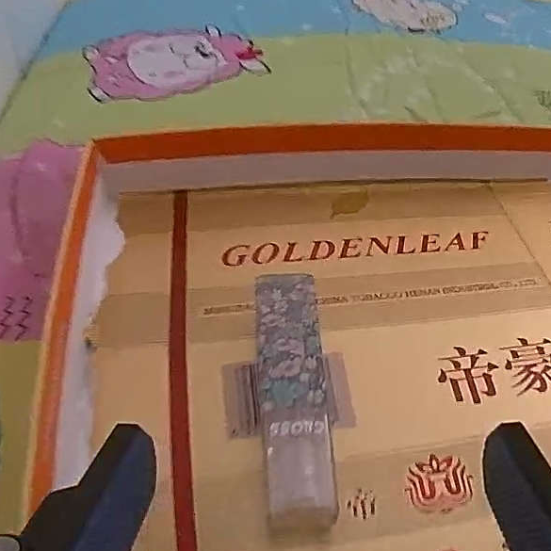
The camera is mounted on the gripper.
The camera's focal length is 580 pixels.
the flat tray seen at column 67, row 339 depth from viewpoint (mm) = 175
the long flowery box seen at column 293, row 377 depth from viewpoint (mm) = 169
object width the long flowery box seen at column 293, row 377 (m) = 0.022
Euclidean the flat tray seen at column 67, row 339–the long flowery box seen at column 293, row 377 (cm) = 7.5
